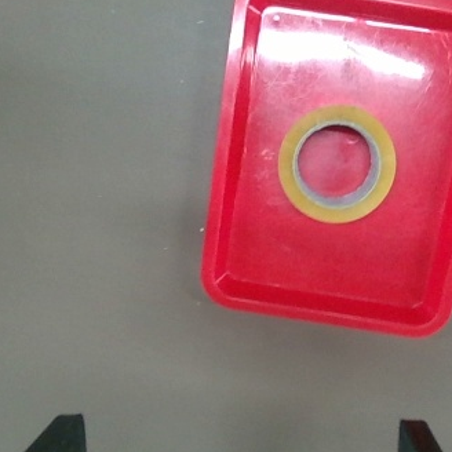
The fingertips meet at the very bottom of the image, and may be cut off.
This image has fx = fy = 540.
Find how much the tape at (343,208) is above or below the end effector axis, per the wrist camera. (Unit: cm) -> I'd say 4.4 cm up.
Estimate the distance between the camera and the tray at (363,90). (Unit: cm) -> Its depth is about 53.4 cm.
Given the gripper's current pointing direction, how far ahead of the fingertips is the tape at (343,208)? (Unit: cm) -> Still 39.7 cm.
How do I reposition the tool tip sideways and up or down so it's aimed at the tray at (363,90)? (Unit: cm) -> Correction is 9.6 cm right and 16.3 cm up.
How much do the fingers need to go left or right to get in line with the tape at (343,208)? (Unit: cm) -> 7.9 cm right, more or less.
